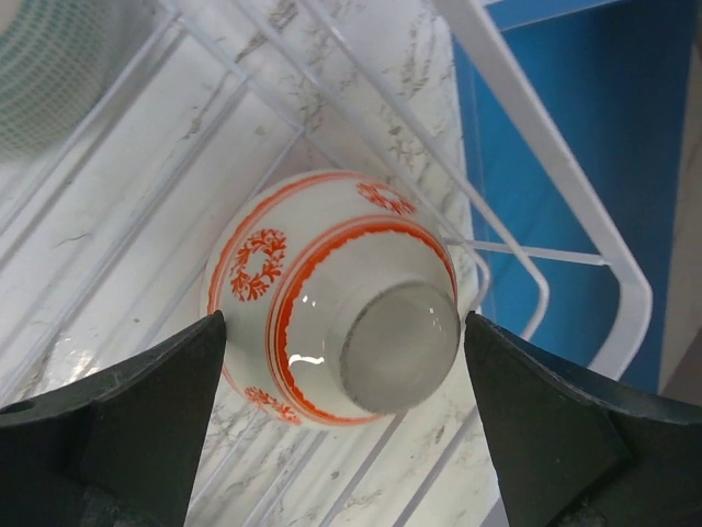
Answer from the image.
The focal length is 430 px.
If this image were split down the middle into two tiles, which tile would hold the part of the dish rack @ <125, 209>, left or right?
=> Left.
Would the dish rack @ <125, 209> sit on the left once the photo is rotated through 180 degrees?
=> No.
